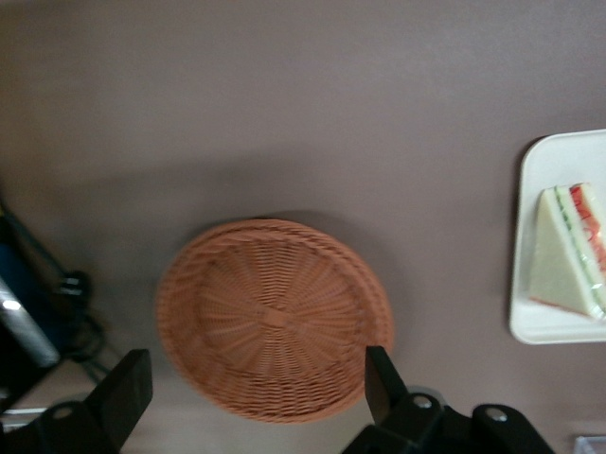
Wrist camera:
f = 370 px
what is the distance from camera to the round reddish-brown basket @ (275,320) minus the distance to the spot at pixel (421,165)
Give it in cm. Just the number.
6.8
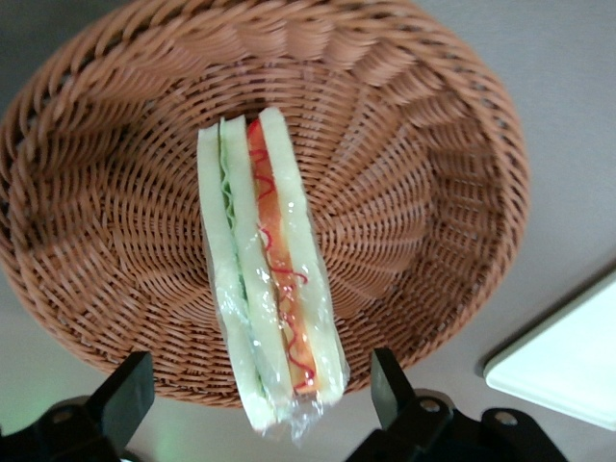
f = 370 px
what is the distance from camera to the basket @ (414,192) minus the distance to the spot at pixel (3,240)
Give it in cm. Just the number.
6.4
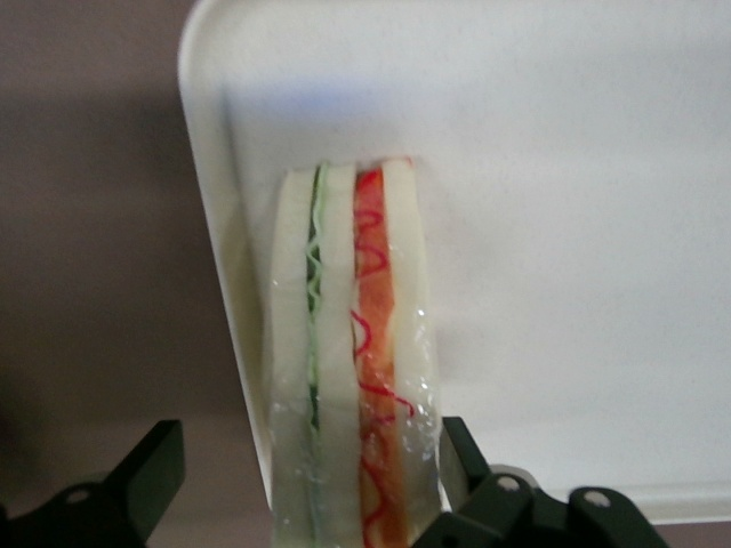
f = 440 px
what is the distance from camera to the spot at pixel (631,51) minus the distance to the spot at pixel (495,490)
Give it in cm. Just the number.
4.6
